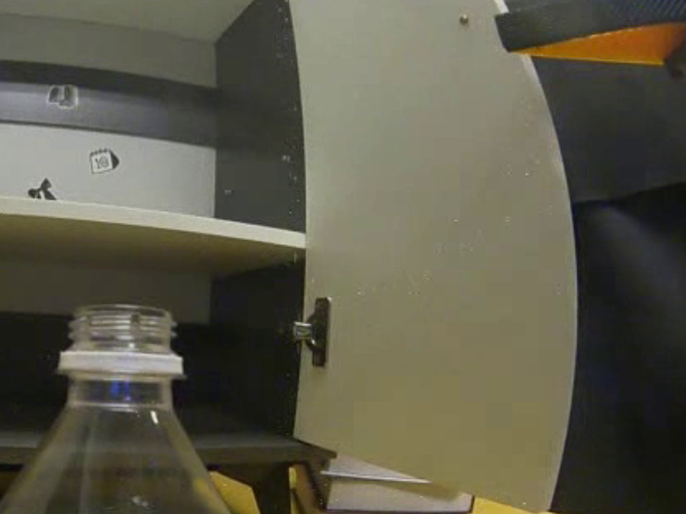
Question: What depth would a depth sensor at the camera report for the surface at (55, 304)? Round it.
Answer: 52 centimetres

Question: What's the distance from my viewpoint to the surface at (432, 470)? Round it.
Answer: 30 centimetres

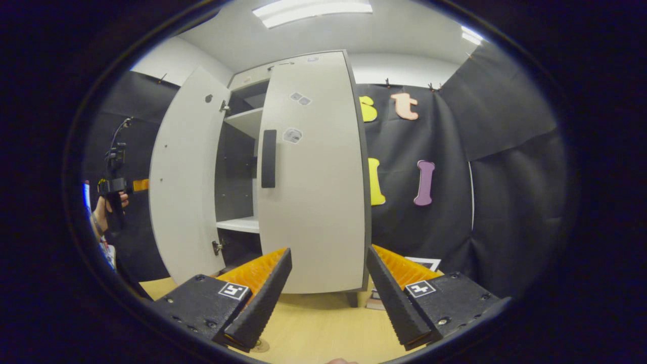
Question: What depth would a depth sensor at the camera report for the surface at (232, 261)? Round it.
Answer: 53 centimetres

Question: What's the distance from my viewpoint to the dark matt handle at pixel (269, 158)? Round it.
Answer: 35 centimetres

